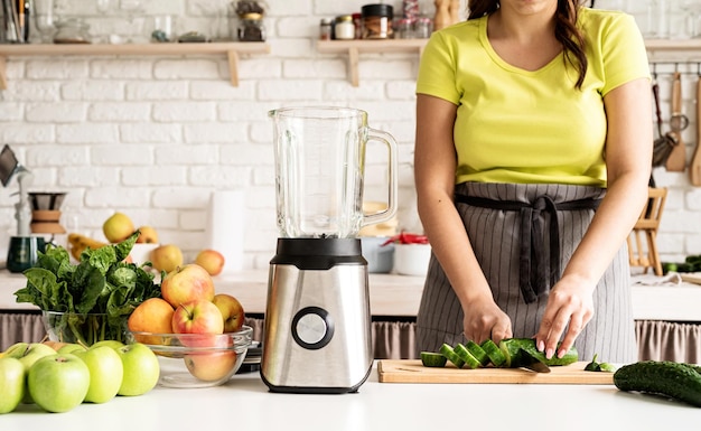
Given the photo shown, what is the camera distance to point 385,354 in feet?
8.89

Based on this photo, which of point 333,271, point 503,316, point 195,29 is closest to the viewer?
point 333,271

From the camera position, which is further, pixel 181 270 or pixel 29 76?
pixel 29 76

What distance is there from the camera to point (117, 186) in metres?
3.42

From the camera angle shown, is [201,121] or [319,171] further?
[201,121]

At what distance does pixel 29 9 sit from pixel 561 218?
243 centimetres

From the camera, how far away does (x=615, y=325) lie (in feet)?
5.49

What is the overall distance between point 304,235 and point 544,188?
0.61 metres

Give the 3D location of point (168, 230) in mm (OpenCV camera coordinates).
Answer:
(-696, 56, 3387)

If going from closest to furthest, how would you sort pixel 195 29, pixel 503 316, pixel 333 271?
pixel 333 271 → pixel 503 316 → pixel 195 29

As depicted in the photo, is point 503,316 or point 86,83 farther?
point 86,83

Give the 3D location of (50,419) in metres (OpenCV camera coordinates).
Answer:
(-0.34, 0.23, 1.01)

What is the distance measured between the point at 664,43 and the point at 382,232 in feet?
3.91

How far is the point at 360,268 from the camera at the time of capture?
1.15m

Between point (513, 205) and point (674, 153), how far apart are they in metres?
1.81

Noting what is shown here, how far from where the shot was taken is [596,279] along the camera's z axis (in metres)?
1.41

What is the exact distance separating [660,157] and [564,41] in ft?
5.81

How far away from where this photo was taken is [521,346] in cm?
128

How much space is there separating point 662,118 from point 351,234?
2361mm

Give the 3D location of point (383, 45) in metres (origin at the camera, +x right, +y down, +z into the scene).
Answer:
(0.12, -0.61, 3.17)

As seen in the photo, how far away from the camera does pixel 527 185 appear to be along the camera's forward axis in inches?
66.1

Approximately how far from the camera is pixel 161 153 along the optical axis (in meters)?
3.40

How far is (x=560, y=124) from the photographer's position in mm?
1635
